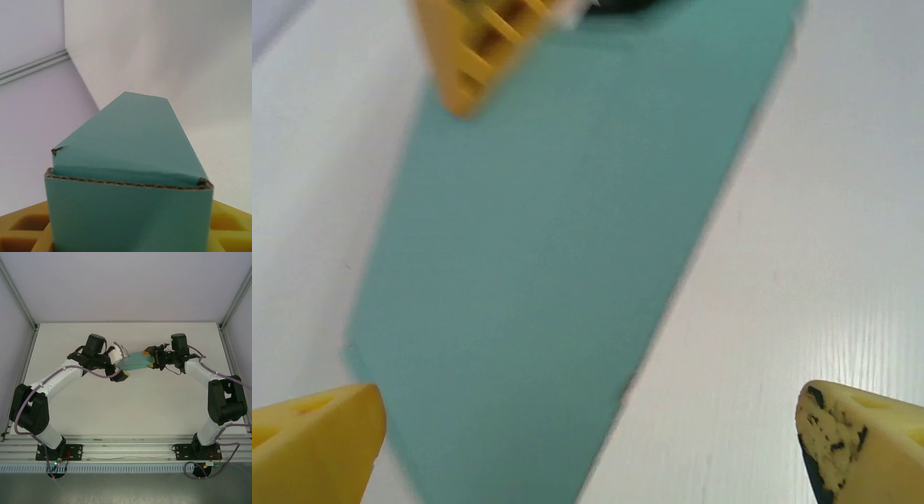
Which one is closer to the lens, the surface at x=800, y=136 or the surface at x=885, y=446, in this image? Answer: The surface at x=885, y=446
Between the surface at x=781, y=275 and the surface at x=635, y=452, what's closest to the camera? Answer: The surface at x=635, y=452
Which is nearest the camera out of the surface at x=898, y=428 and the surface at x=816, y=330? Answer: The surface at x=898, y=428
How much is the distance from the surface at x=781, y=275 to the surface at x=885, y=446? I need it in centimetres. Answer: Around 24.2 centimetres
Please estimate how far the surface at x=816, y=330 lies from the surface at x=898, y=428. I need it in centimetres. Answer: Around 22.9 centimetres
In this photo, does the surface at x=318, y=404 lie less than 20 centimetres from the point the shot was taken from? True or false? Answer: True
How far would I have to move to get from the surface at x=635, y=452 to the surface at x=800, y=136 in a straight line? I need it in centimetres. Answer: Around 28.3 centimetres
